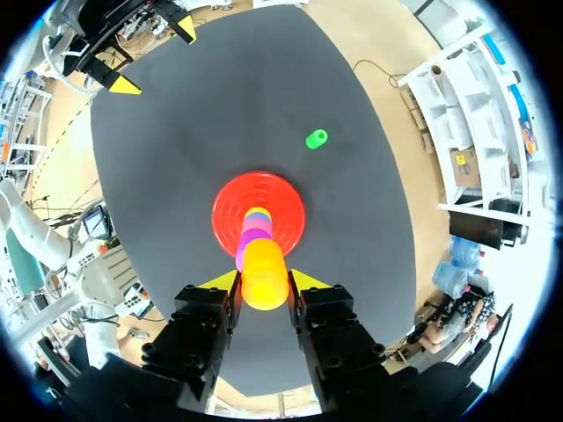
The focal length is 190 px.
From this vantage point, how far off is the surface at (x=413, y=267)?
0.379m
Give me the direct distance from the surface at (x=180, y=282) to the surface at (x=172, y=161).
0.261m
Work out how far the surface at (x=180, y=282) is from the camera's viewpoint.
0.353m
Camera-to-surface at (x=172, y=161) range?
0.327m
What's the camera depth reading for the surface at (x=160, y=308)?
0.359m
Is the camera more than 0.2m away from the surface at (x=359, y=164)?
yes
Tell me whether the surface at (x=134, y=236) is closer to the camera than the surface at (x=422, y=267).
yes
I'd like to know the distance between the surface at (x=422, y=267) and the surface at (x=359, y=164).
1.635m
